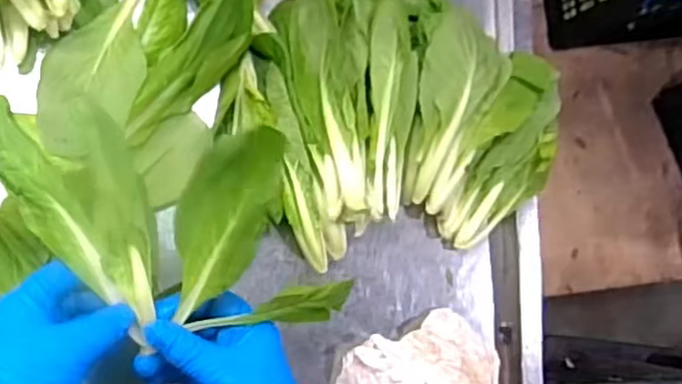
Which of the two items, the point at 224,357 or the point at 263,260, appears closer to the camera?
the point at 224,357

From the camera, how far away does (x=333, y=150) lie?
53.9cm

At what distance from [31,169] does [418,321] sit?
350 mm

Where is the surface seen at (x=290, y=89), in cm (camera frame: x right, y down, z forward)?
(-4.3, -7.9, 54.9)

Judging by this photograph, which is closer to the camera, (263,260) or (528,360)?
(263,260)

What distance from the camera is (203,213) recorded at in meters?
0.408

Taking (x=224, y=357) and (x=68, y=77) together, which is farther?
(x=68, y=77)

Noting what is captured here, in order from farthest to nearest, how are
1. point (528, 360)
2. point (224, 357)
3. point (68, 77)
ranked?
point (528, 360) → point (68, 77) → point (224, 357)

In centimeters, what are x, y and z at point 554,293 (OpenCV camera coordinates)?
(37.5, 19.2, 137.4)

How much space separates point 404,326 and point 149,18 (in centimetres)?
32.7

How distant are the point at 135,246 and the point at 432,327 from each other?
28.5 cm

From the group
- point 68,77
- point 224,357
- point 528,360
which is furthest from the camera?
point 528,360

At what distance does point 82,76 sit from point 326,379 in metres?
0.316

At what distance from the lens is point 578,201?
138.3 cm

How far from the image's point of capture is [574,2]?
4.436 ft

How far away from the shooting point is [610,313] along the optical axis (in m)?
1.556

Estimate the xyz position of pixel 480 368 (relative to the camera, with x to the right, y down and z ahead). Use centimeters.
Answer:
(10.8, 14.4, 58.4)

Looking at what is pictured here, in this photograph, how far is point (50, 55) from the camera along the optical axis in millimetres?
509

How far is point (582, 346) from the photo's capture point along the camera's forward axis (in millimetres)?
1379

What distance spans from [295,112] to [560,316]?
3.884 ft

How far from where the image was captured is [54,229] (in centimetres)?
39.3

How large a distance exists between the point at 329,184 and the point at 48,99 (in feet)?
0.750

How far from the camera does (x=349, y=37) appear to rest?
561 mm
